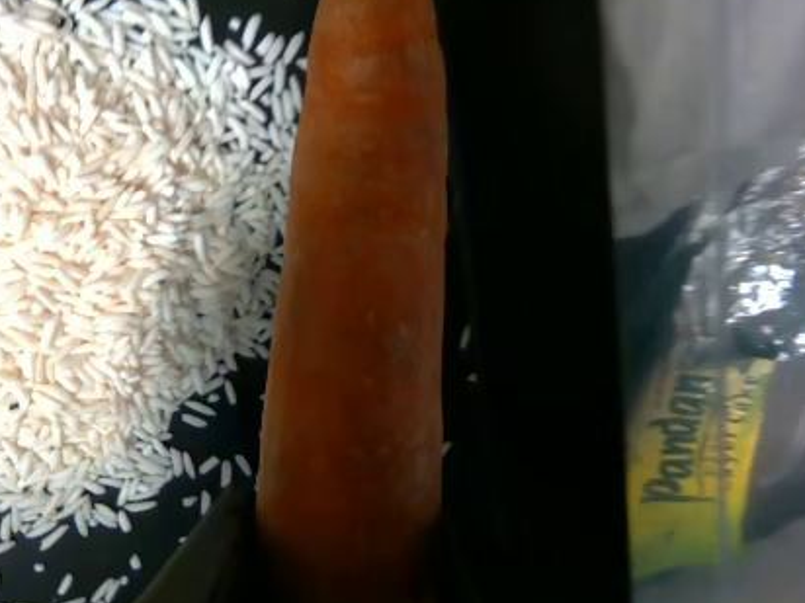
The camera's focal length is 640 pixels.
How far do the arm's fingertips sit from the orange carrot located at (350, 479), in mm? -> Estimated at 20 millimeters.
